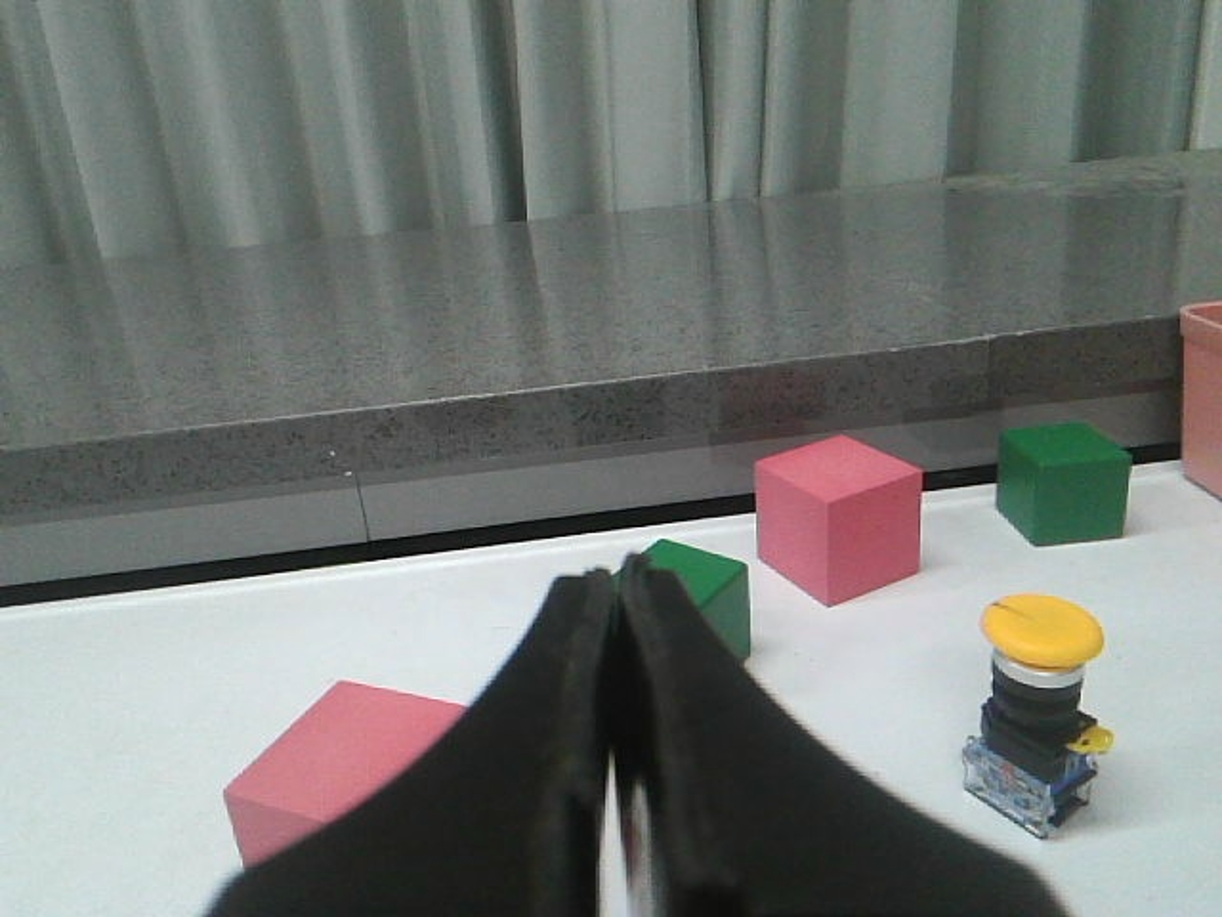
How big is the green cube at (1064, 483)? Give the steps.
Physical span ≈ 6.5 cm
Edge pixels: (1064, 425), (1064, 543)
Span in the image = 543 - 425 = 118 px
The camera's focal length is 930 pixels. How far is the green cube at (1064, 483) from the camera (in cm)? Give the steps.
Depth = focal length × physical span / span in the image = 930 × 6.5 / 118 = 51.2 cm
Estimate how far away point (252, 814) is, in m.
0.30
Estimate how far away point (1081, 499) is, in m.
0.49
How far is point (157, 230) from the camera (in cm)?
111.7
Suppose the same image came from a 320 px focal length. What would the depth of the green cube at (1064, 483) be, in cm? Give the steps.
Depth = focal length × physical span / span in the image = 320 × 6.5 / 118 = 17.6 cm
